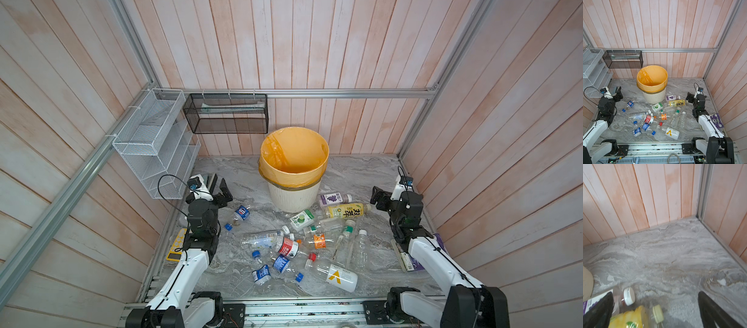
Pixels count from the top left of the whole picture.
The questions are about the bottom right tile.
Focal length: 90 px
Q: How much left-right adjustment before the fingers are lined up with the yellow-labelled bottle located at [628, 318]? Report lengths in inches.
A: 2.1 inches left
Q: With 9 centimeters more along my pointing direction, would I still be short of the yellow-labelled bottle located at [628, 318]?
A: no
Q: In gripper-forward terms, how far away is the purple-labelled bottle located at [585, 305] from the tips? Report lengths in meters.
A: approximately 0.092 meters
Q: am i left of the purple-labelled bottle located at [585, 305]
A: no
